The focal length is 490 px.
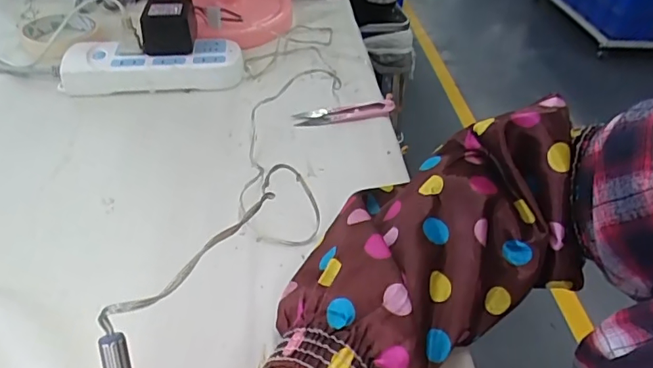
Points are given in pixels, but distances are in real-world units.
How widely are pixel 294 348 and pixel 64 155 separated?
0.326 m

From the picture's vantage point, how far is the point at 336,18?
0.690 m

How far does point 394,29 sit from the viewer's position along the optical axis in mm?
1449

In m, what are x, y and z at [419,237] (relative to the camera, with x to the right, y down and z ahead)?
(0.054, 0.031, 0.286)

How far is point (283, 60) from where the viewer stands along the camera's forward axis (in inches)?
23.76

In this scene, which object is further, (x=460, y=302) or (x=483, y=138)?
(x=483, y=138)

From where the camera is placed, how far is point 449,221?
29.6 centimetres

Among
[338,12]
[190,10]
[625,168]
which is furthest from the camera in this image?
[338,12]

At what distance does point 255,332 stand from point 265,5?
21.71 inches

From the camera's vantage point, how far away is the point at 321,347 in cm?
24.1

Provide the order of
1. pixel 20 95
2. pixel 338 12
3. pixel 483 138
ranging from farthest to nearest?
pixel 338 12, pixel 20 95, pixel 483 138

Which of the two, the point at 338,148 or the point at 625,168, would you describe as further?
the point at 338,148

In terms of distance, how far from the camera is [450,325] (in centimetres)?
27.1

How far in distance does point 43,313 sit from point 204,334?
0.104 metres

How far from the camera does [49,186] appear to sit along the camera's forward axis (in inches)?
16.57

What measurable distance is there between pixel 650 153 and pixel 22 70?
58.9 centimetres

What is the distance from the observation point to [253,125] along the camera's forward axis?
46.4 cm

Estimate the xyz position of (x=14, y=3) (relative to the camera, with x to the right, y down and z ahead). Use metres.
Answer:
(-0.437, -0.253, 0.692)

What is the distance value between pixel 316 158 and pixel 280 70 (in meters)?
0.192

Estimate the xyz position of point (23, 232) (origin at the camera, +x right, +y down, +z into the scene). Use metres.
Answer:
(-0.231, 0.037, 0.377)

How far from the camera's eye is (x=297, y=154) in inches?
17.50

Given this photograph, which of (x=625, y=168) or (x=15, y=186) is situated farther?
(x=15, y=186)

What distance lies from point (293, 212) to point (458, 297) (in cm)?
16.4
